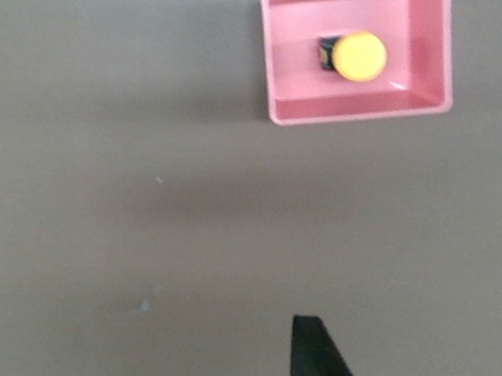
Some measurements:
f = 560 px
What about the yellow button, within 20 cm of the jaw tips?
No

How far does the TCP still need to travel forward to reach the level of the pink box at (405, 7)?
35.4 cm

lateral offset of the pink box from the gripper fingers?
Right: 22.7 cm

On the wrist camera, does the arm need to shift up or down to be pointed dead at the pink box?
Up

